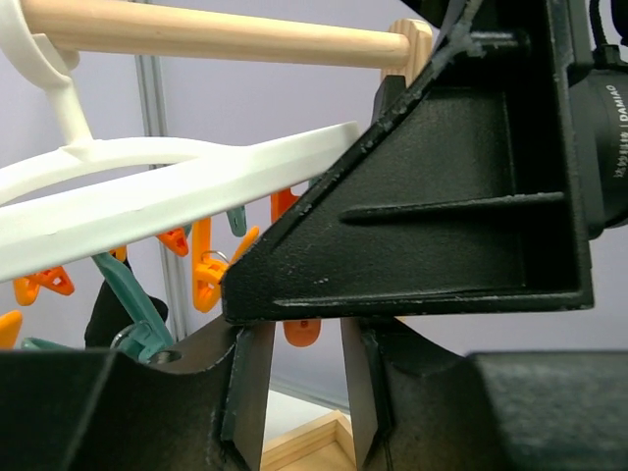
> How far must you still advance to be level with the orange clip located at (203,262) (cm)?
4.0 cm
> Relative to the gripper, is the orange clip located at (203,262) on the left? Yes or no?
yes
